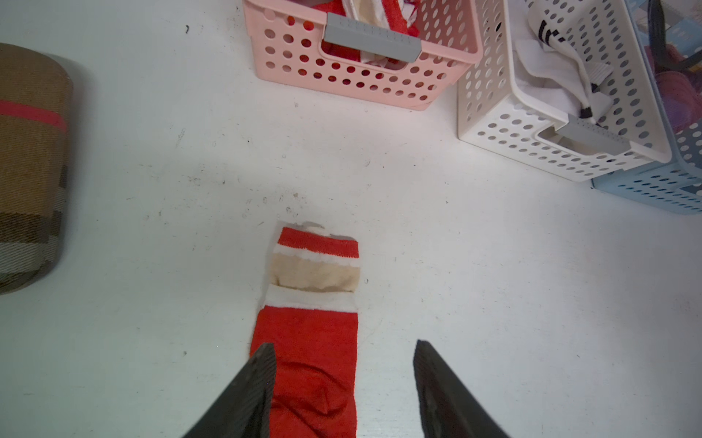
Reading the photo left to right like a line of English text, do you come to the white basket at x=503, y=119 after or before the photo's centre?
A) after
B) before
A) after
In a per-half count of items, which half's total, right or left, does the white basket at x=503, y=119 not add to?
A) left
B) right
A) left
